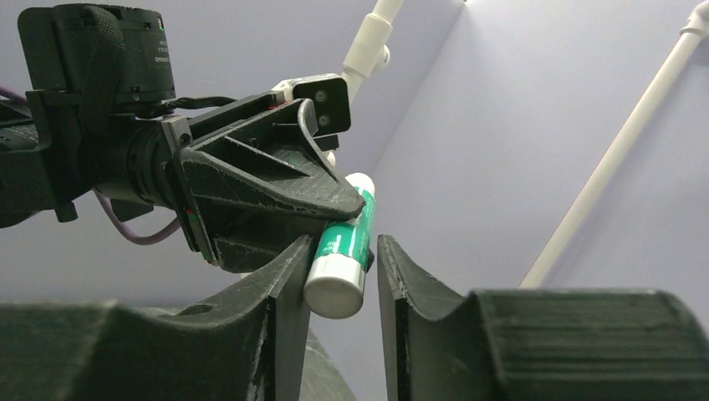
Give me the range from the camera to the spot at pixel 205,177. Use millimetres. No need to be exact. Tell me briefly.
Approximately 156 millimetres.
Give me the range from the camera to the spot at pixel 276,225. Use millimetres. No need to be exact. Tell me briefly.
Approximately 173 millimetres.
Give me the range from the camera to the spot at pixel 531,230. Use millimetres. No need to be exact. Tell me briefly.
Approximately 648 millimetres.
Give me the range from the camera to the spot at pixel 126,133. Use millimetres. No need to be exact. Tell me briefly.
Approximately 219 millimetres.
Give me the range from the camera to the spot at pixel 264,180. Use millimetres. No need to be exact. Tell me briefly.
Approximately 164 millimetres.
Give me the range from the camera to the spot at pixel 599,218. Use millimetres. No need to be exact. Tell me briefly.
Approximately 576 millimetres.
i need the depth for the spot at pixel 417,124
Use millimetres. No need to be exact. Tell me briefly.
880 millimetres, roughly.
